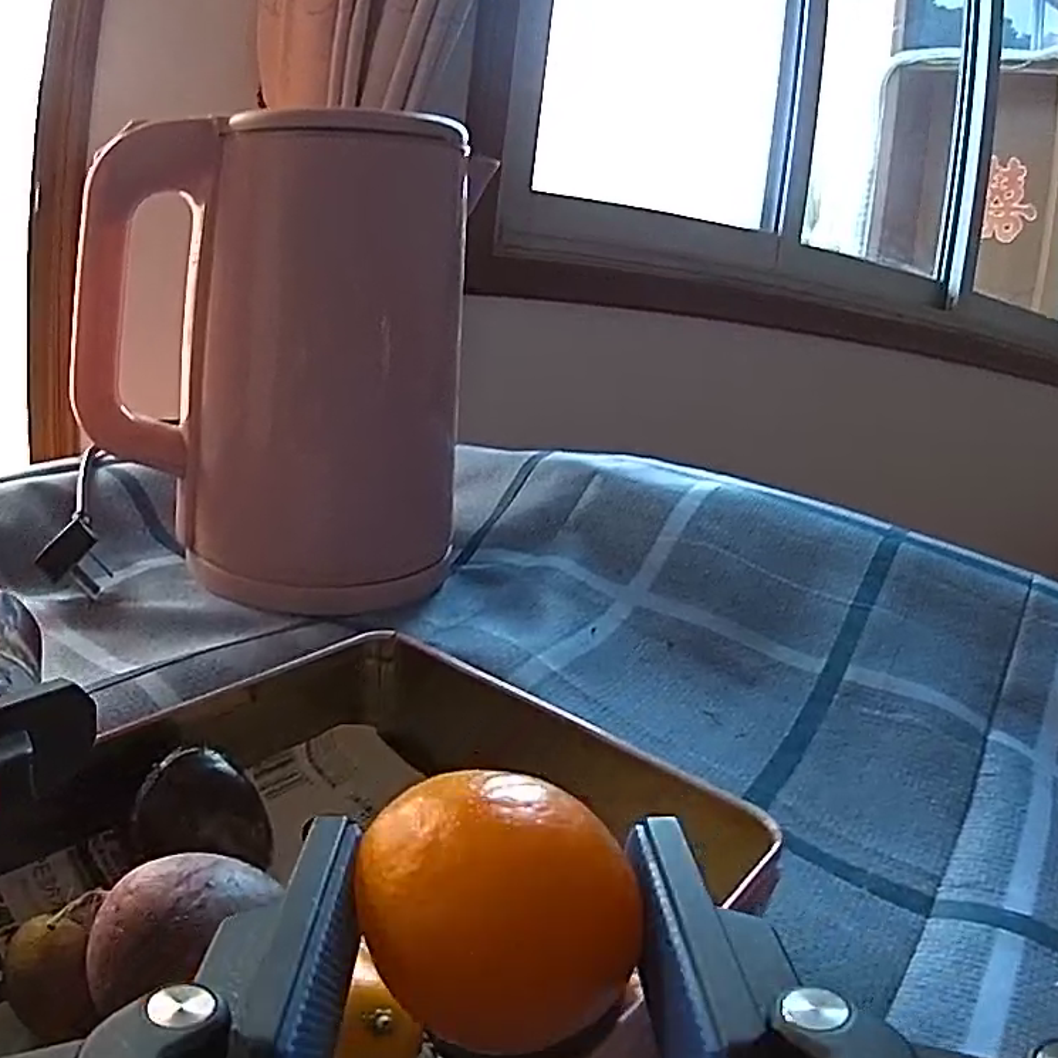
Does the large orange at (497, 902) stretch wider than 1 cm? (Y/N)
Y.
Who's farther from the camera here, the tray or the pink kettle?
The pink kettle.
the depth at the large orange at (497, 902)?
Approx. 9.5 cm.
